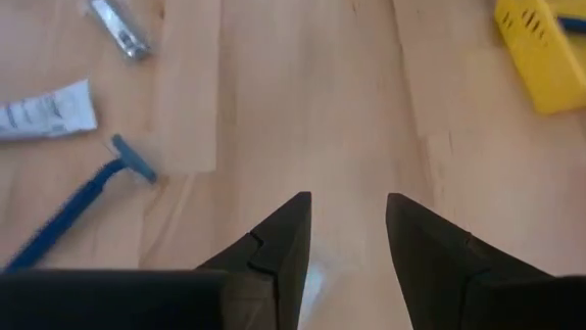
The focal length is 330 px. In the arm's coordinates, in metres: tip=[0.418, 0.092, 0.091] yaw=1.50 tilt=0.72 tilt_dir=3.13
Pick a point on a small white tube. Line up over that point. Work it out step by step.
Small white tube: pixel (55, 114)
Spot straight below the gripper: (349, 238)
Gap right in the image ≈ -0.198 m
Gap up in the image ≈ 0.078 m
Image right, in the arm's axes = (cos(yaw), sin(yaw)) = (cos(1.50), sin(1.50)) = (0.071, 0.997)
Image up, in the arm's axes = (-sin(yaw), cos(yaw)) = (-0.997, 0.071)
Move = gap right × image right + gap up × image up = -0.198 × (0.071, 0.997) + 0.078 × (-0.997, 0.071) = (-0.092, -0.192) m
New position = tip + move = (0.418, 0.092) + (-0.092, -0.192) = (0.326, -0.100) m
Distance to move = √((-0.092)² + (-0.192)²) = 0.213 m
Lined up to begin with (within 0.02 m)? 0.213 ≥ 0.02, so no
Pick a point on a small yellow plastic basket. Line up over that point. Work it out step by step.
Small yellow plastic basket: pixel (566, 62)
Spot straight below the gripper: (349, 238)
Gap right in the image ≈ 0.121 m
Gap up in the image ≈ 0.090 m
Image right, in the arm's axes = (cos(yaw), sin(yaw)) = (cos(1.50), sin(1.50)) = (0.071, 0.997)
Image up, in the arm's axes = (-sin(yaw), cos(yaw)) = (-0.997, 0.071)
Move = gap right × image right + gap up × image up = 0.121 × (0.071, 0.997) + 0.090 × (-0.997, 0.071) = (-0.081, 0.127) m
New position = tip + move = (0.418, 0.092) + (-0.081, 0.127) = (0.337, 0.219) m
Distance to move = √((-0.081)² + 0.127²) = 0.151 m
Lined up to begin with (within 0.02 m)? 0.151 ≥ 0.02, so no
